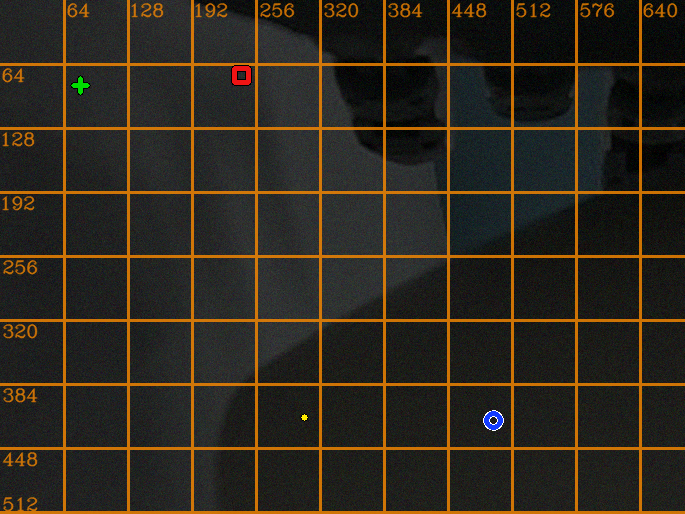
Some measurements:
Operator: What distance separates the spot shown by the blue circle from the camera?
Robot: 4.4 in.
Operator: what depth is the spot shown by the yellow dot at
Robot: 5.0 in.
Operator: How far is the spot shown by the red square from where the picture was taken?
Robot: 12.9 in.
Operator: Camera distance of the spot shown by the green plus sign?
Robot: 9.4 in.
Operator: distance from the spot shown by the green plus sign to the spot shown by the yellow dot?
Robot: 5.1 in.
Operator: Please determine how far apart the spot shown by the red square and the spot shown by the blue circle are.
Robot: 8.9 in.
